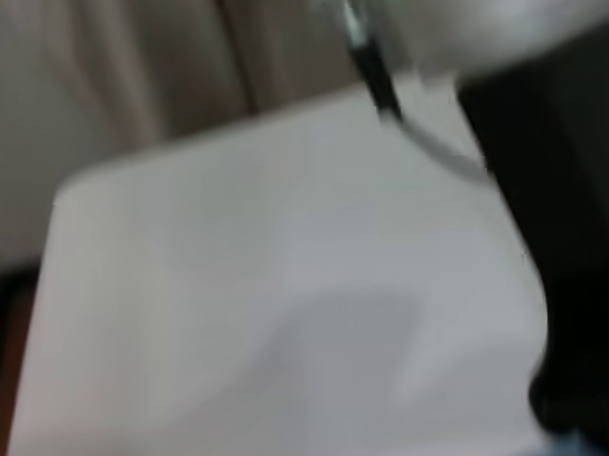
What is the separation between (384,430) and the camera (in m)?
0.424

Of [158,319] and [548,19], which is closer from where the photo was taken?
[548,19]

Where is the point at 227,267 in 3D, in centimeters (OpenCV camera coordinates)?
(-4.6, 2.4, 57.2)

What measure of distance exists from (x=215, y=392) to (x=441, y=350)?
0.383 ft

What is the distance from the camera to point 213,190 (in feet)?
2.153

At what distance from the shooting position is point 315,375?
46.8cm

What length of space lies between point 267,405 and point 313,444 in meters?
0.040

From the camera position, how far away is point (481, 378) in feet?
1.414

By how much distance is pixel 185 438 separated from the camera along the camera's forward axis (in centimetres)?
46.1

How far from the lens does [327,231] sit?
57.2 centimetres

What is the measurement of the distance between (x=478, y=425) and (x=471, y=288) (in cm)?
9.5

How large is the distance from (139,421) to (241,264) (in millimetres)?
122

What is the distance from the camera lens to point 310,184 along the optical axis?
24.62 inches

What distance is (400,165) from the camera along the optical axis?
0.611 meters

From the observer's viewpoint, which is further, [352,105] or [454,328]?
[352,105]

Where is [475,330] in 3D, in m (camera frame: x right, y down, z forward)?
(0.084, 0.051, 0.459)

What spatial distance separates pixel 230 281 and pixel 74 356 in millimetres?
95

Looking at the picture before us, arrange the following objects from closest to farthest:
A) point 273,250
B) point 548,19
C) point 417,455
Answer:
point 548,19 < point 417,455 < point 273,250

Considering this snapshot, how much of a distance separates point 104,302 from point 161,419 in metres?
0.123

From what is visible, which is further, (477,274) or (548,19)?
(477,274)

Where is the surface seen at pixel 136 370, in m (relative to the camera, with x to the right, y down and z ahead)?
(-0.089, 0.076, 0.516)

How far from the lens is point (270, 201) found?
62.2 centimetres

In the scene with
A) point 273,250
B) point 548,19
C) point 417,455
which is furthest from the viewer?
point 273,250
